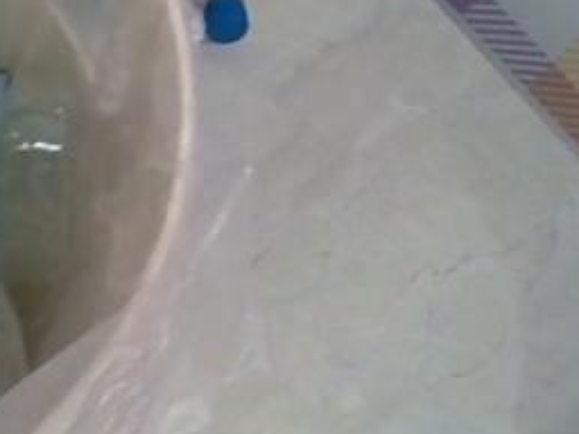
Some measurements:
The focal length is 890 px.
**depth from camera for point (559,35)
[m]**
Around 0.808 m.

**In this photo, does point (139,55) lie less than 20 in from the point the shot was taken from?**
yes

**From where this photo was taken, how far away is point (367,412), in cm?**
That's 54.7 cm.

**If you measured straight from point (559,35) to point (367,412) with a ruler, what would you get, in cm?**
41.8 cm

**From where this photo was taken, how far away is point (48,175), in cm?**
The camera is 23.9 cm from point (48,175).

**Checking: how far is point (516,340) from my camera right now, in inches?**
It's roughly 24.7 in from the lens.

